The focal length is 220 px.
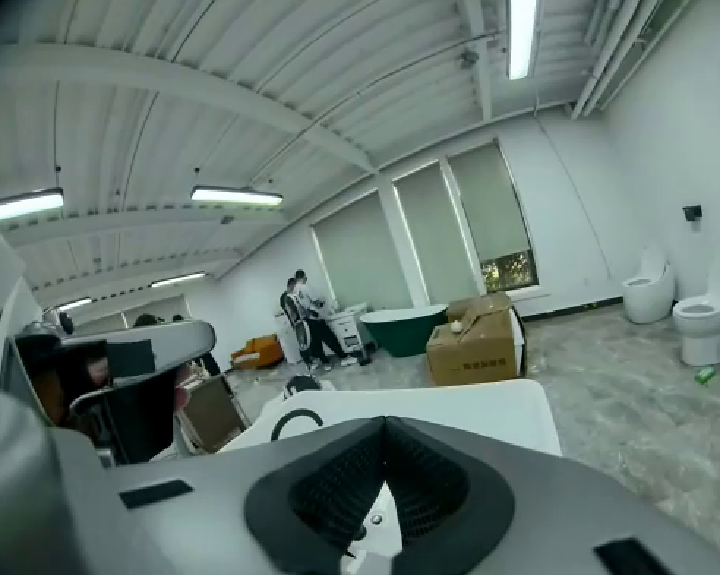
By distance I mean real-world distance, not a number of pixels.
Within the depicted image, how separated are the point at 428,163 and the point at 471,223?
3.480 ft

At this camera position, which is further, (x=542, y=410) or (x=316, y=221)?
(x=316, y=221)

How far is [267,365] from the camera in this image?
4.563m

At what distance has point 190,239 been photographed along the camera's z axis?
135.94 inches

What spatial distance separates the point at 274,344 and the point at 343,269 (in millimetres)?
2220

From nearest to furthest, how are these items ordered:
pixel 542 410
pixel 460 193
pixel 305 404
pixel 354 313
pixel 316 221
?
pixel 542 410, pixel 305 404, pixel 460 193, pixel 354 313, pixel 316 221

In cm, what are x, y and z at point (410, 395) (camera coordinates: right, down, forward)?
(22.9, 50.6, 93.8)

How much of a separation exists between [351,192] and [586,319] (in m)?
3.766

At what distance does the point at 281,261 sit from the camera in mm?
4576

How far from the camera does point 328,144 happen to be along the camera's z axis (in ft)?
7.332

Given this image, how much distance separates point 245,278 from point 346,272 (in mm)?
3051

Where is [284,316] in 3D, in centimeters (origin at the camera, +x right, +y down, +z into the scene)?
(-147.4, 54.9, 425.3)

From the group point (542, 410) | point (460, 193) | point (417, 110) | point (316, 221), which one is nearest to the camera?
point (542, 410)

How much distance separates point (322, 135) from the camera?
2.144 meters

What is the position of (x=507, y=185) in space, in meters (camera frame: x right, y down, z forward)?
(1.838, -1.381, 2.392)

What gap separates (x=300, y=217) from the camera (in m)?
4.181

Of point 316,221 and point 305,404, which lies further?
point 316,221

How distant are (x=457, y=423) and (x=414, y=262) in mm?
2682

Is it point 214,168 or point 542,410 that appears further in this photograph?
point 214,168

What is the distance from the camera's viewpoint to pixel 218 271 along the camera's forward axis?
550.3 centimetres

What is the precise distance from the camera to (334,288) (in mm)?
4108

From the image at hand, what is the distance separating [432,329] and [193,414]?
266.6 cm

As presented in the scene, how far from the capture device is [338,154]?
241.7 centimetres
